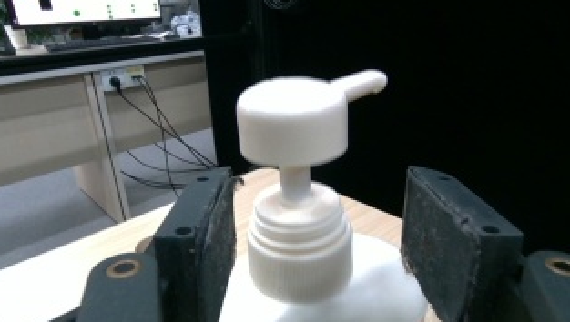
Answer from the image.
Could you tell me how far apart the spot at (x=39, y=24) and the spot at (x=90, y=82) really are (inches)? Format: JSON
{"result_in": 14.9}
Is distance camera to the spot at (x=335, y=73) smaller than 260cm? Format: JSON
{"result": true}
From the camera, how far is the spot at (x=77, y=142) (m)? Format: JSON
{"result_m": 1.581}
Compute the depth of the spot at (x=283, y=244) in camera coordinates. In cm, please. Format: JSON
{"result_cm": 12.8}
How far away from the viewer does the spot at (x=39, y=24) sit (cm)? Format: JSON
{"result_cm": 161.9}
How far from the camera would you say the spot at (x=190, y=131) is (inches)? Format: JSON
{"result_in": 74.5}
